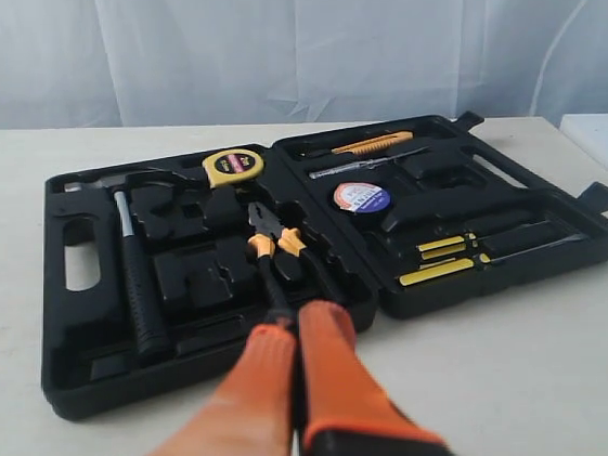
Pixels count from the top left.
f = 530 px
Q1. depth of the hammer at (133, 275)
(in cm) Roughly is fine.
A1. 38 centimeters

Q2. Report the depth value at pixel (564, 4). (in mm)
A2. 672 millimeters

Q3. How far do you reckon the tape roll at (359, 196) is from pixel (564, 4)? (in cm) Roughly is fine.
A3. 43 centimeters

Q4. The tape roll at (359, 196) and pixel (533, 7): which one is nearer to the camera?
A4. the tape roll at (359, 196)

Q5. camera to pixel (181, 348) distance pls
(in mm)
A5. 324 millimeters

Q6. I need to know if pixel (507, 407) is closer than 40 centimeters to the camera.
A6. yes

